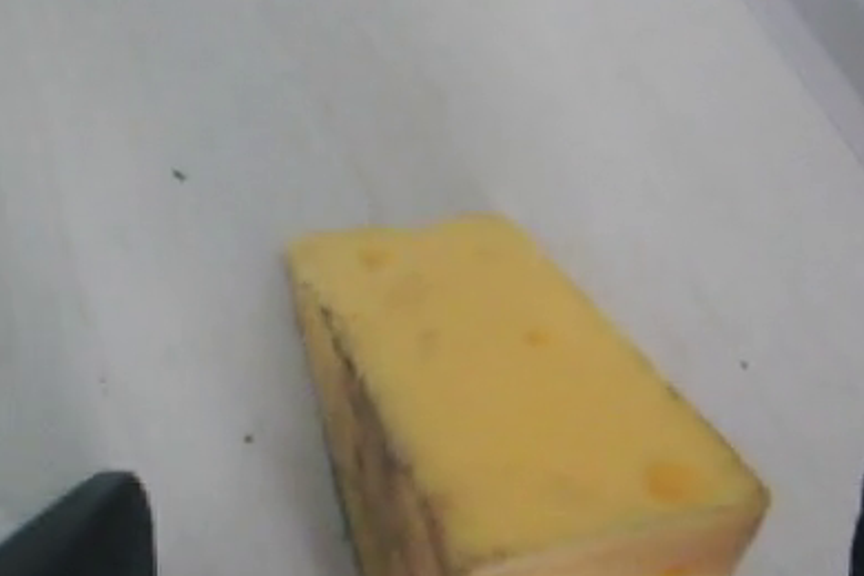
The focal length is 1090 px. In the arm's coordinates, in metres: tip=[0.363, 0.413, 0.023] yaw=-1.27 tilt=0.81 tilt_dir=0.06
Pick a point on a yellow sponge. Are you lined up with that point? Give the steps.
Yellow sponge: pixel (519, 472)
Spot straight below the gripper: (508, 538)
Offset right in the image ≈ -0.002 m
Offset up in the image ≈ 0.005 m
Image right, in the arm's axes = (cos(yaw), sin(yaw)) = (cos(-1.27), sin(-1.27)) = (0.296, -0.955)
Image up, in the arm's axes = (-sin(yaw), cos(yaw)) = (0.955, 0.296)
Move = offset right × image right + offset up × image up = -0.002 × (0.296, -0.955) + 0.005 × (0.955, 0.296) = (0.004, 0.003) m
New position = tip + move = (0.363, 0.413) + (0.004, 0.003) = (0.367, 0.416) m
Distance to move = √(0.004² + 0.003²) = 0.005 m
Lined up (within 0.02 m)? 0.005 < 0.02, so yes
